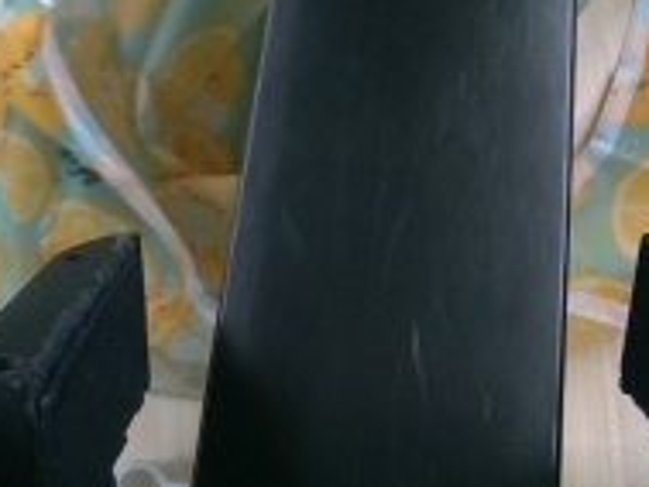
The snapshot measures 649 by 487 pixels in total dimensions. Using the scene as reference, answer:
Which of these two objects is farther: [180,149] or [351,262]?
[180,149]

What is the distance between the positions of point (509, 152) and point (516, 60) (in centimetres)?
1.3

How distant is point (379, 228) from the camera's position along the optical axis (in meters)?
0.095

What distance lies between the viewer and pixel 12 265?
0.833 ft

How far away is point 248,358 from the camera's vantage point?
92 mm

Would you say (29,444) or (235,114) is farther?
(235,114)

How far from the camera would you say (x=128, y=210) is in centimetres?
22.0

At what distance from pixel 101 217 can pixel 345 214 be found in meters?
0.144

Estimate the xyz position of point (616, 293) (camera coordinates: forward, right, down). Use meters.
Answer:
(0.238, 0.093, 0.016)

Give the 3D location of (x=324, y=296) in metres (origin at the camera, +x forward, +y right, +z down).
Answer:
(0.093, 0.000, 0.007)

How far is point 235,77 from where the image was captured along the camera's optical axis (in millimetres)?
231

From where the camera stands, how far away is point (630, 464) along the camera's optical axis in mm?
232

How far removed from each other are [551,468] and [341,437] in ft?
0.081

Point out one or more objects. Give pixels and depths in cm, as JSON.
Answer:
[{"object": "glossy black slab", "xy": [386, 238], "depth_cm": 9.5}]

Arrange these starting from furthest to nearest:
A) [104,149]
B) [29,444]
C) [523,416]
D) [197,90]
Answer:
[197,90] → [104,149] → [523,416] → [29,444]

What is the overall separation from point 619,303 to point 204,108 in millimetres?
139

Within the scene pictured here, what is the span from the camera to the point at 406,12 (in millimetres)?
101

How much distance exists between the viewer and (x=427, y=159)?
97 millimetres
